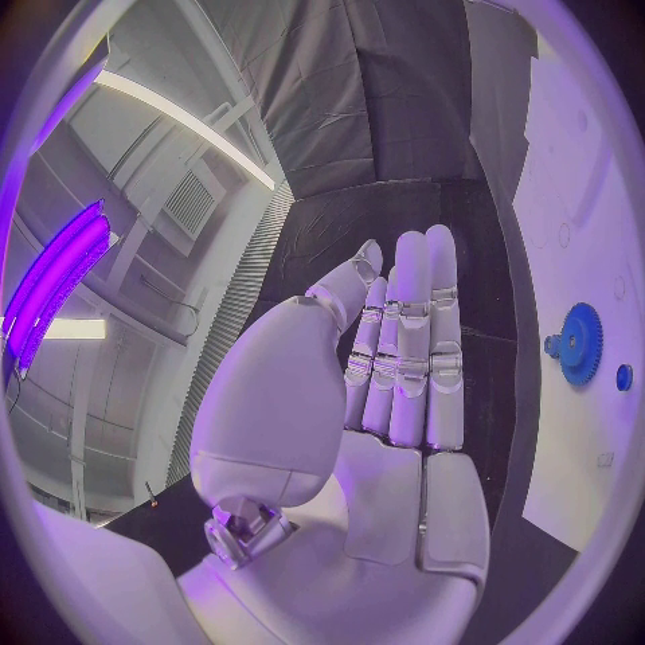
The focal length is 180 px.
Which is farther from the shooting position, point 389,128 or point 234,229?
point 234,229

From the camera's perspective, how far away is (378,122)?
2.813ft

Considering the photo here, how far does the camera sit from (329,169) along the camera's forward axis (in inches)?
43.58

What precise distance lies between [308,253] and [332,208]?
322mm

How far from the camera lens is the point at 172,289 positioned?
157.3 centimetres

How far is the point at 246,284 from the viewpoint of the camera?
1.385 m

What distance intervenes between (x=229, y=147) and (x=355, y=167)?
1.124 m

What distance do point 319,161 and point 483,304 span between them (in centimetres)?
120.8

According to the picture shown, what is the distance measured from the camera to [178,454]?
1.098 metres

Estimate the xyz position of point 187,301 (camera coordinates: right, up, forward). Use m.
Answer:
(-1.522, 0.188, 1.657)

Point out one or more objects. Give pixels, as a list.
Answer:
- gear (581, 343)

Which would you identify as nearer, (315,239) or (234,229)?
(315,239)

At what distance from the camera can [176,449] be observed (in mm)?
1122

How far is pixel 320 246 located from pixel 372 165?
1.890 feet

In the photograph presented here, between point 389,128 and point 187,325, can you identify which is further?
point 187,325

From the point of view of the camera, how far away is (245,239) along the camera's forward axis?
5.371 feet

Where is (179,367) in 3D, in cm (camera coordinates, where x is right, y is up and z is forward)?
(-144.7, -35.3, 143.5)

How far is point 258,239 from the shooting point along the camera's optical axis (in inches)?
59.61
